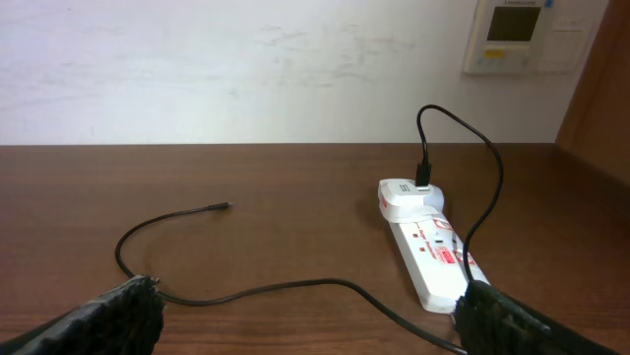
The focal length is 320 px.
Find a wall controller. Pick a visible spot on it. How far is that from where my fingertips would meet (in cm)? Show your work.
Where the fingertips would meet: pixel (311, 294), depth ≈ 9.5 cm
Wall controller: pixel (514, 35), depth ≈ 54.3 cm
Ahead = object depth − fingertip depth = 54.3 − 9.5 = 44.8 cm
Right of the fingertips ≈ 34.7 cm
Down from the fingertips ≈ -27.6 cm
Distance = √(ahead² + right² + down²) = √(44.8² + 34.7² + (-27.6)²) = 63.0 cm
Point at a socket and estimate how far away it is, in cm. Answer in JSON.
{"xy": [433, 257], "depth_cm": 31.7}
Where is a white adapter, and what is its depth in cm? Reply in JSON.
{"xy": [411, 200], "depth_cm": 35.9}
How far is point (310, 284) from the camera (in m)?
0.318
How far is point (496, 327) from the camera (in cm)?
7.8
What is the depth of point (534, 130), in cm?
64.3
